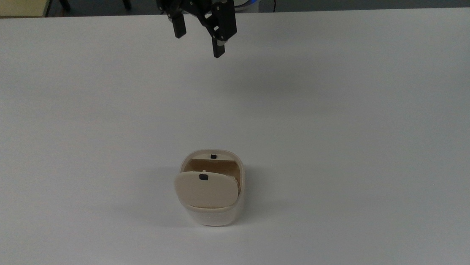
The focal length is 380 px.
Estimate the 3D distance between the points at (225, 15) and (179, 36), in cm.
13.8
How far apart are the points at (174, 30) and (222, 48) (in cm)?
9.7
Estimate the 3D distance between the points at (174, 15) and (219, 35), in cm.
9.2
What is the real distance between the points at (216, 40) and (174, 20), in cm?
8.8
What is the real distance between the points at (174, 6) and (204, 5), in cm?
6.3
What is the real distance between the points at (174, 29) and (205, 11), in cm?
10.7
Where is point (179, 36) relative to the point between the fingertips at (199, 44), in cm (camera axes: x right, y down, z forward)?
-3.5, -1.7, 0.9
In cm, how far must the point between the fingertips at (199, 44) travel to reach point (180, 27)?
4.3
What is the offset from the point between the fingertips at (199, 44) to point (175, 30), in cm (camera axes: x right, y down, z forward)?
-3.9, -2.2, -0.5
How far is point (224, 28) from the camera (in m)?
0.56
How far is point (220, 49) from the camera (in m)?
0.61
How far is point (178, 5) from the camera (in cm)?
58.3
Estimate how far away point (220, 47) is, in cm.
60.4
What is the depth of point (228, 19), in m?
0.56
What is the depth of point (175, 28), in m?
0.64
